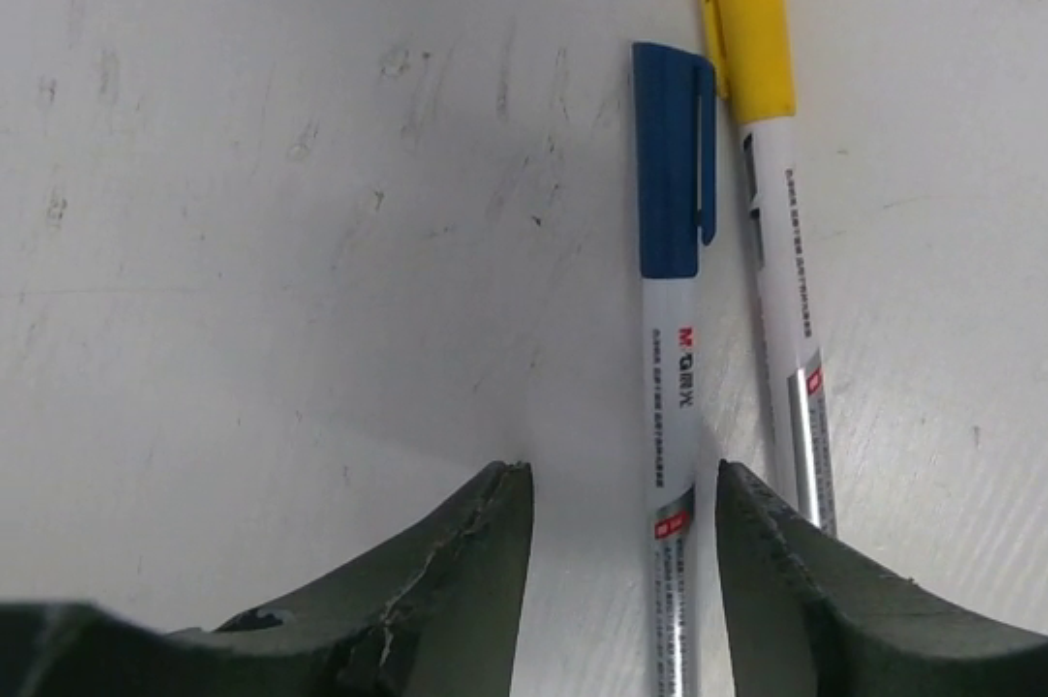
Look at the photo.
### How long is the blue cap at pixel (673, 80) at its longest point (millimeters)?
39 millimeters.

